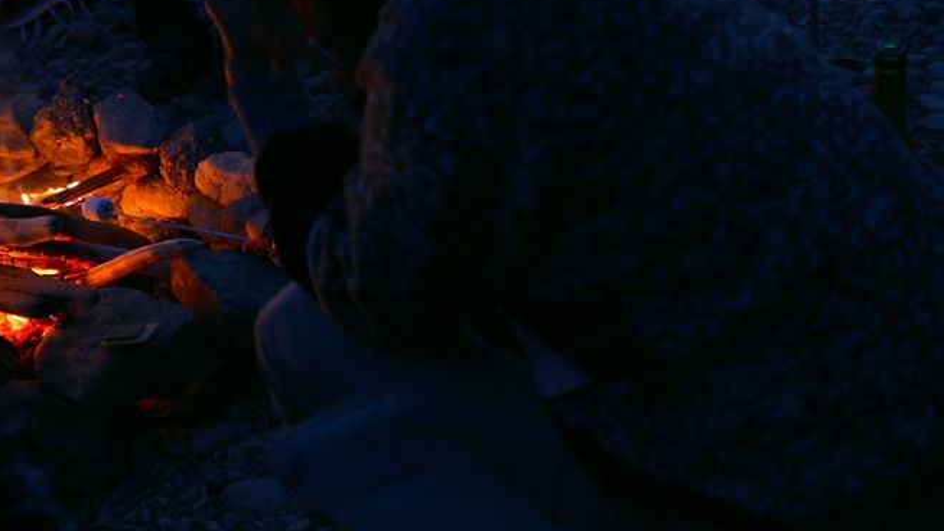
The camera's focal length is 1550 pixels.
Prompt: Which one is farther, camera-wise: pixel (921, 331) or the green bottle at pixel (891, 85)?
Response: The green bottle at pixel (891, 85) is the farther one.

Prompt: How far does the camera sit from the rock beside fire at pixel (129, 354) in metres? Roughly is fine.
Response: 1.8 m from the camera.

Prompt: What's the range from the camera to pixel (563, 82) in metres? Roughly is fine.
Response: Looks like 1.2 m.

